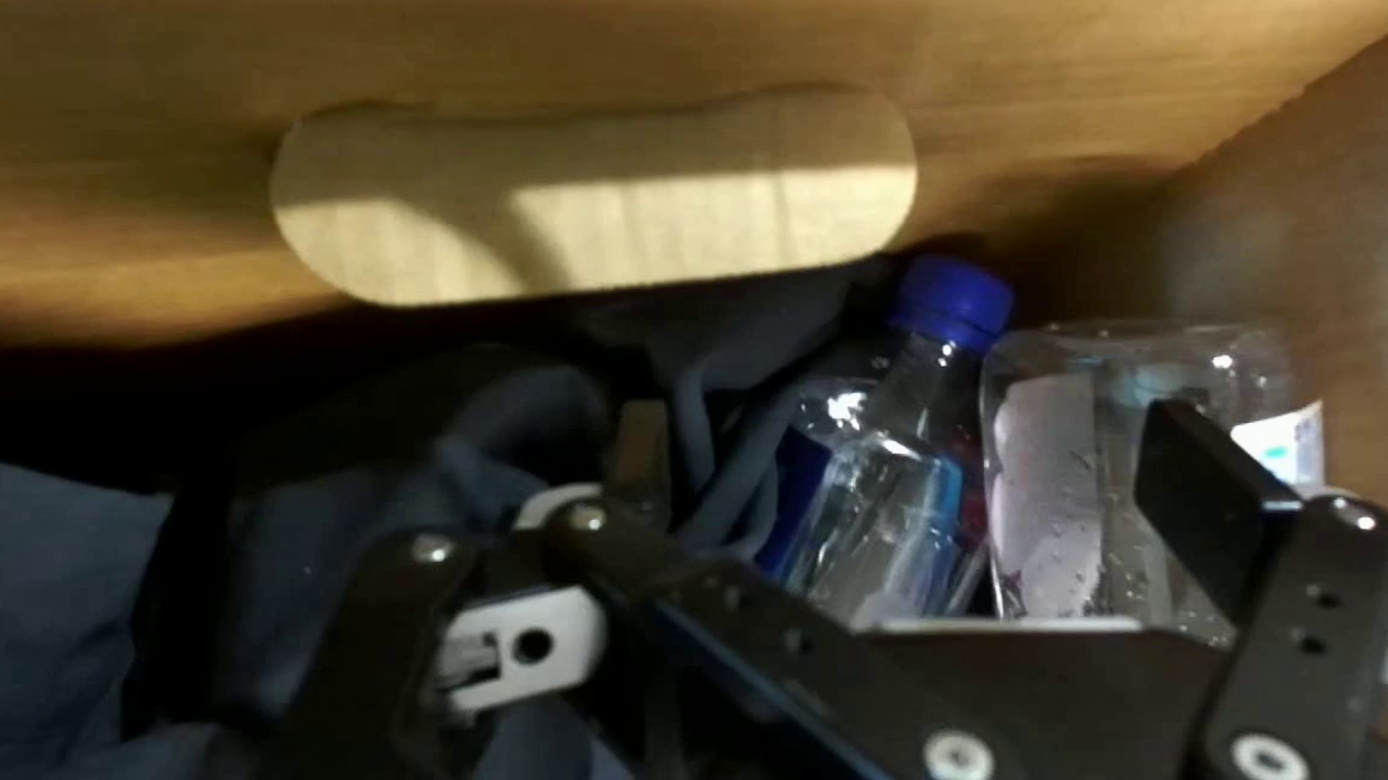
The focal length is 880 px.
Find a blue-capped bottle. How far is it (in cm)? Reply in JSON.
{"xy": [876, 544], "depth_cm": 20.5}
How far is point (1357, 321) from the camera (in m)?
0.183
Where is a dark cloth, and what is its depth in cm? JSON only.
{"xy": [439, 442], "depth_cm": 17.5}
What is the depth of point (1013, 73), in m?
0.155
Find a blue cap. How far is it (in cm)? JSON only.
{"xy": [951, 308], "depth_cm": 22.7}
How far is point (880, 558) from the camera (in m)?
0.205
